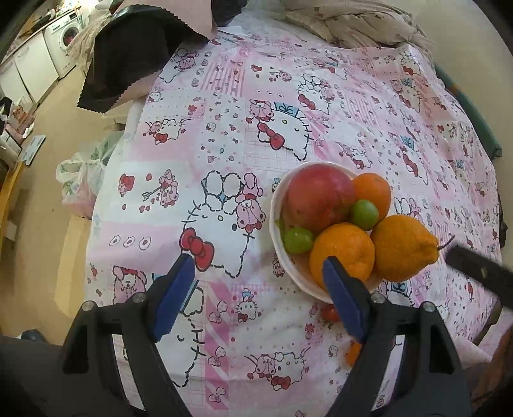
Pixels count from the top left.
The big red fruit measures 3.0 inches across.
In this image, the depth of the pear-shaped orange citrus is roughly 6.8 inches.
